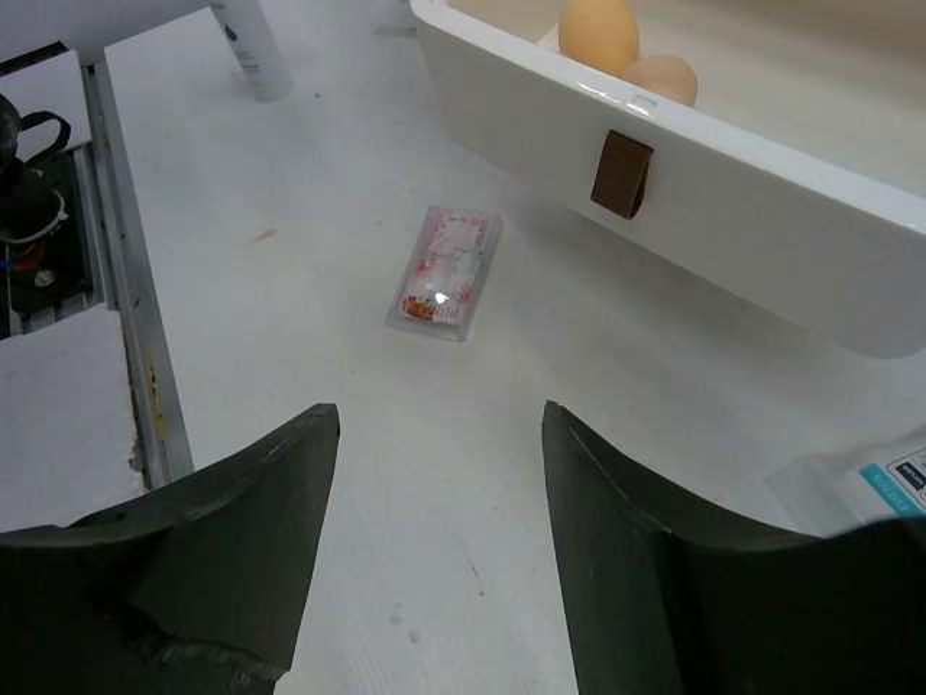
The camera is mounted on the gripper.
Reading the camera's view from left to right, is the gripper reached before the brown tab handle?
yes
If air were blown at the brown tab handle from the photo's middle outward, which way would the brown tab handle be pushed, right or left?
right
